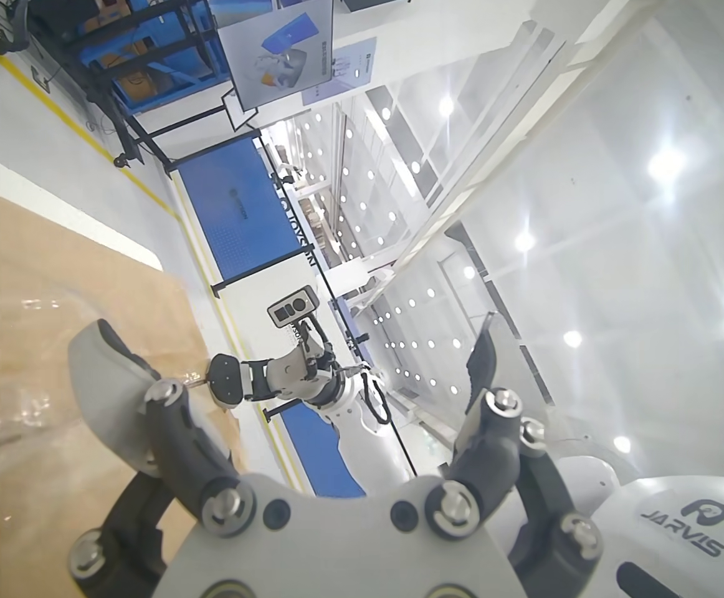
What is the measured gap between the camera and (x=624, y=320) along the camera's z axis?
4.204m

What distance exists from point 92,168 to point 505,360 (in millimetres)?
2506

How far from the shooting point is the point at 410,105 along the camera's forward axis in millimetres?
4612

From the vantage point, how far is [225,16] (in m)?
1.703

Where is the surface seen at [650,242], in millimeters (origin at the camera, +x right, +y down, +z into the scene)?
(3589, -700, 3717)

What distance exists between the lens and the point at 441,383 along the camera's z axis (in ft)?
22.971

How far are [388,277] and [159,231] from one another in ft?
16.448

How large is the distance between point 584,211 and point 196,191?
5086 mm

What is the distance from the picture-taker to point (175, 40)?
182.5cm

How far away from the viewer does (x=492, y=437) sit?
2.85 inches

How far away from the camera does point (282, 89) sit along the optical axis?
2.424 meters

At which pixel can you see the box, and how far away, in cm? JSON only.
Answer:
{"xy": [43, 264], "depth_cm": 14.1}

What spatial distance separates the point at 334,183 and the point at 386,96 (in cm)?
169.7

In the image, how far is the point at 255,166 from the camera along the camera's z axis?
3.303m

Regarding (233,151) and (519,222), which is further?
(519,222)

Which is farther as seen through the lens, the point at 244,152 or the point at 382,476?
the point at 244,152

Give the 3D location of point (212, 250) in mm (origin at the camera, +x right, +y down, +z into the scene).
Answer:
(-1597, -522, 3095)
